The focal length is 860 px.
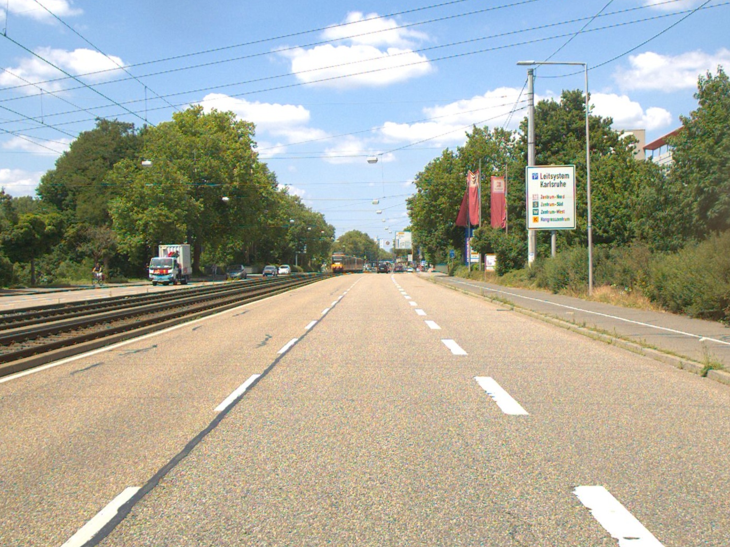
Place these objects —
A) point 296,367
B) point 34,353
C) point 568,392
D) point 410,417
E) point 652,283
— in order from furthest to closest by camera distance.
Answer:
point 652,283 → point 34,353 → point 296,367 → point 568,392 → point 410,417

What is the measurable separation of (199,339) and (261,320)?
5.56m

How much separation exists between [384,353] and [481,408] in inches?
210

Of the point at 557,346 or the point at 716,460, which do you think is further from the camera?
the point at 557,346

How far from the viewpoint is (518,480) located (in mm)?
6082

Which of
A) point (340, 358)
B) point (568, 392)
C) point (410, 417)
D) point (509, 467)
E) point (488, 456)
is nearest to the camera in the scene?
point (509, 467)

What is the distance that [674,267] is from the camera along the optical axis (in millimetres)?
23082

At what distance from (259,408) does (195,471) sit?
108 inches

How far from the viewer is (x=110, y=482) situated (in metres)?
5.94

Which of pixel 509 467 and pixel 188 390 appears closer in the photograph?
pixel 509 467

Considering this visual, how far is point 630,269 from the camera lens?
2893cm

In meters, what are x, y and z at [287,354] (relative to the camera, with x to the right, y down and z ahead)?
(-1.25, 1.25, 14.02)

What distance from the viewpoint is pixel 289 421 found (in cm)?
817

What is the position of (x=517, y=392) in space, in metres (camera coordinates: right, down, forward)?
(1.79, 1.32, 10.04)

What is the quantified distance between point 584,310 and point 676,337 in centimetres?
853

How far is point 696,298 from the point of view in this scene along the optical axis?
21.4 m

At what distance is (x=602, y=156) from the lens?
58.5 metres

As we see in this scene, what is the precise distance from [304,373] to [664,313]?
12.9 meters

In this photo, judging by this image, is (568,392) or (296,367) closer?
(568,392)

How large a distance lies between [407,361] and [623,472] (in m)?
7.02

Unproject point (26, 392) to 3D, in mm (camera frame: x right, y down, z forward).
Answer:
(-3835, 1287, 9931)

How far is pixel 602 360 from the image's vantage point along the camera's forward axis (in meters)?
13.5

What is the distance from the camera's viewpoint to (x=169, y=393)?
9.95 metres
